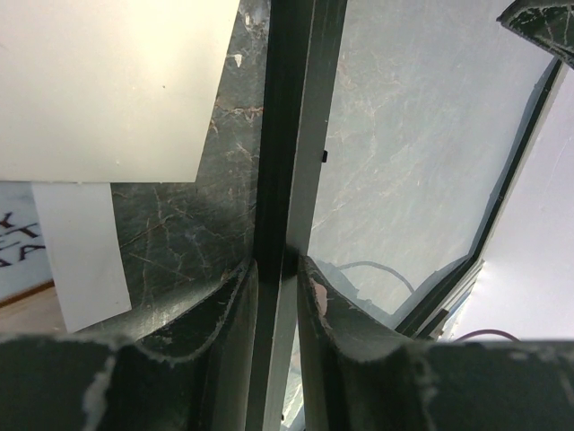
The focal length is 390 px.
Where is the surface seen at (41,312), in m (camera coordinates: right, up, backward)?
(-0.057, -0.022, -0.088)

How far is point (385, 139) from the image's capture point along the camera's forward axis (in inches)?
7.70

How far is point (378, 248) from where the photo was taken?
0.25 metres

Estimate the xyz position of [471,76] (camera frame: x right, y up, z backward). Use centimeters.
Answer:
(12.0, 9.0, -25.3)

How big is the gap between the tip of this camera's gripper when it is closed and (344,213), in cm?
6.1

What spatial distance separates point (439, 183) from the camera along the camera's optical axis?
0.30 metres

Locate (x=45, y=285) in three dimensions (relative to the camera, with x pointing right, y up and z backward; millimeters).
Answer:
(-55, -16, -86)

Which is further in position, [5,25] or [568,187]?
[568,187]

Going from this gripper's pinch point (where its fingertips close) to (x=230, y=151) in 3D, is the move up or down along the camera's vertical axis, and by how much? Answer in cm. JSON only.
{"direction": "up", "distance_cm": 3.9}

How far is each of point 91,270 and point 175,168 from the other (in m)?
0.03

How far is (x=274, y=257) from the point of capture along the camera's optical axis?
14.5 centimetres

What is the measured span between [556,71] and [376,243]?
0.37 metres

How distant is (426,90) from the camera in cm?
20.8

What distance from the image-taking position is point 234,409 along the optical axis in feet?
0.29

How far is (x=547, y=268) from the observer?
2.169 feet

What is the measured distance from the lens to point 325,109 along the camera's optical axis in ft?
0.44

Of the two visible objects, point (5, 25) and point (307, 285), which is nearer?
point (5, 25)

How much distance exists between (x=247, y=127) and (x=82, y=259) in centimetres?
6.0

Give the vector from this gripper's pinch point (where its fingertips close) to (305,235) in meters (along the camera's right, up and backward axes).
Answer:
(0.013, 0.011, -0.004)

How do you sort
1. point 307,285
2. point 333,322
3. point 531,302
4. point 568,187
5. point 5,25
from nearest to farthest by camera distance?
1. point 5,25
2. point 333,322
3. point 307,285
4. point 568,187
5. point 531,302

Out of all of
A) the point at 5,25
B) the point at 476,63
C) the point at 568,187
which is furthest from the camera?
the point at 568,187

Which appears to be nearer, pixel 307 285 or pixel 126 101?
pixel 126 101

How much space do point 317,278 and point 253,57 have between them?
6.7 cm

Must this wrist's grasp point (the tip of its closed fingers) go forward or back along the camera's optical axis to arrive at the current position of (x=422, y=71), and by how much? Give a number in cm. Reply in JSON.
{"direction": "forward", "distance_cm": 4.5}

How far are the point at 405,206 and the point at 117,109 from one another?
213mm

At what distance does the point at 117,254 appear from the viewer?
0.321 ft

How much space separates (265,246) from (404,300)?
0.866 feet
